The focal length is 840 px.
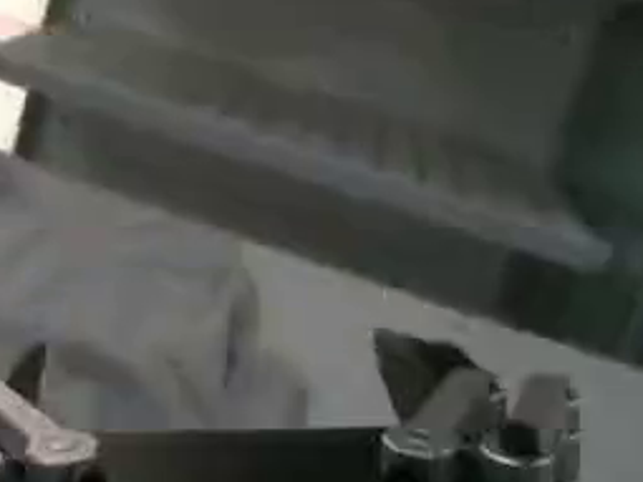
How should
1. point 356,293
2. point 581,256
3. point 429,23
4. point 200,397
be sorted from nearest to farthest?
point 200,397, point 356,293, point 581,256, point 429,23

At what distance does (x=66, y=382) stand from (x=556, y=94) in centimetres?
122.5

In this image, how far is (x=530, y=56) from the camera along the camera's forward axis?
4.697ft

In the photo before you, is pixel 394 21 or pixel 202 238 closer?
pixel 202 238

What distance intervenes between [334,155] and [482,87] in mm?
420

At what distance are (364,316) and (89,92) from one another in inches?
27.46

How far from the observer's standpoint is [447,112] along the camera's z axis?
1469 mm

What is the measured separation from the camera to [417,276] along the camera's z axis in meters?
1.528

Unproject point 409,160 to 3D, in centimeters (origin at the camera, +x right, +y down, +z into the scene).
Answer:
(12.3, -11.8, 123.9)

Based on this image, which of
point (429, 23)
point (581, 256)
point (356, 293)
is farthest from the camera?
point (429, 23)

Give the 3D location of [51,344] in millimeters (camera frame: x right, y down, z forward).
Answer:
(-128, 49, 385)

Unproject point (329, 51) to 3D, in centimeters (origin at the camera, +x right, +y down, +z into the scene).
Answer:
(1.0, -32.8, 144.7)

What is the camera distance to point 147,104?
110.9 centimetres

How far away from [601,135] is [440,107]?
0.257 metres

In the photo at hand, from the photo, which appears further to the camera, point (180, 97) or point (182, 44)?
point (182, 44)

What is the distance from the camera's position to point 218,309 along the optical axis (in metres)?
0.489

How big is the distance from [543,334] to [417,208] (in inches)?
18.56

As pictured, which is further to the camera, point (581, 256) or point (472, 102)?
point (472, 102)

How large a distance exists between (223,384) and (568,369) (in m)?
0.263

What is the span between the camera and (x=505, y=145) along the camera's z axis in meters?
1.477

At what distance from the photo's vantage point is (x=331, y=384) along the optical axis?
0.455 m

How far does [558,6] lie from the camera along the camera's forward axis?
4.599ft

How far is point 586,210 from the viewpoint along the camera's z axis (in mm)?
1285
